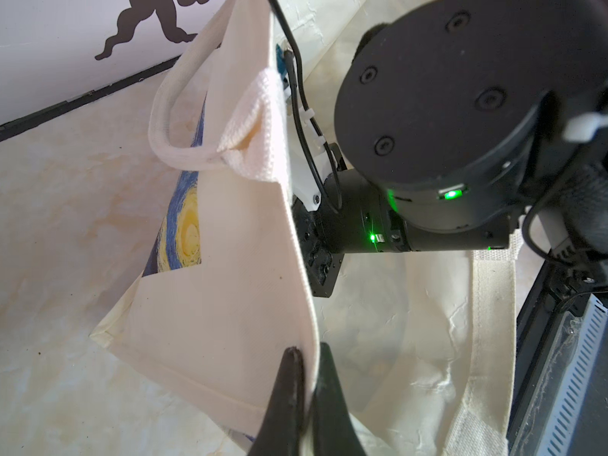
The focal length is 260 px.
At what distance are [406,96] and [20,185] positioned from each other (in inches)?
18.75

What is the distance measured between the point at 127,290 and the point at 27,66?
327 millimetres

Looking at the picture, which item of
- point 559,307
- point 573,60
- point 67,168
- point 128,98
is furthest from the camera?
point 559,307

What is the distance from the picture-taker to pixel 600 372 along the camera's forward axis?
415mm

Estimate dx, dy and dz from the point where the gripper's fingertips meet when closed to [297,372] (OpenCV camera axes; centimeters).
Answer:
(-0.1, -0.6, -1.7)

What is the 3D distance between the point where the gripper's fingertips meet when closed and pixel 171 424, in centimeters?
28.6

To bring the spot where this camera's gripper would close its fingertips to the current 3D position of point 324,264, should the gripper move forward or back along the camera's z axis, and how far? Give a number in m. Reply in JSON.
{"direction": "forward", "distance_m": 0.079}

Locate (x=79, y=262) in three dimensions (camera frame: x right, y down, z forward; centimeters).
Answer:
(-28.1, 3.9, 31.6)

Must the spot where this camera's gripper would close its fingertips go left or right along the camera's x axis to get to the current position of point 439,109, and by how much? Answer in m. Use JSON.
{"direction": "right", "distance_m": 0.042}

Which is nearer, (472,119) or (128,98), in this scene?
(472,119)

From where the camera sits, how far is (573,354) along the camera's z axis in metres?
0.416

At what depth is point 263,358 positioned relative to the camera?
10.7 centimetres

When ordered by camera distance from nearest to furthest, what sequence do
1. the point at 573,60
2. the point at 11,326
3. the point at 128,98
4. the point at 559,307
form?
the point at 573,60
the point at 11,326
the point at 128,98
the point at 559,307

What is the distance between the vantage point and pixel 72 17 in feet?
1.111

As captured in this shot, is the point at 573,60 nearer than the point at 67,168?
Yes

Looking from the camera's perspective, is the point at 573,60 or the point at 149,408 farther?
the point at 149,408

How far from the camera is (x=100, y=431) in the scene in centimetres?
27.2

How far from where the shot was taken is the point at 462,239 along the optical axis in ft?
0.456

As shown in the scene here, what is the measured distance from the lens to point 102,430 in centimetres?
27.3

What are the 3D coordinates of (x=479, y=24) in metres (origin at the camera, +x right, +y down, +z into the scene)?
(0.052, -0.056, 0.074)

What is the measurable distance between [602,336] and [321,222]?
58.3 centimetres

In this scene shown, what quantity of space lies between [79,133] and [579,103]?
0.513 m

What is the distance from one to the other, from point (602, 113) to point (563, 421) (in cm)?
51.6

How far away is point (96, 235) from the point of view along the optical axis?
329mm

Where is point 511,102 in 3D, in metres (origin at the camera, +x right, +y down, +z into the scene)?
(0.055, -0.031, 0.067)

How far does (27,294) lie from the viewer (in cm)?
29.4
